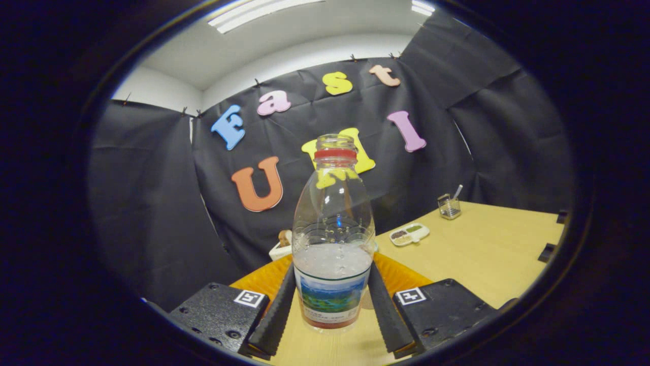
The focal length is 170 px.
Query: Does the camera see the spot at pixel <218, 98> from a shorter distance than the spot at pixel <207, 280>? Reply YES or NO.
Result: NO
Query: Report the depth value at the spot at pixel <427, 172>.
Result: roughly 33.9 in
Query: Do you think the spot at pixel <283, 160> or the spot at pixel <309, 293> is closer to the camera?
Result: the spot at pixel <309, 293>
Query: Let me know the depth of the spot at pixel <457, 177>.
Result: roughly 33.4 in
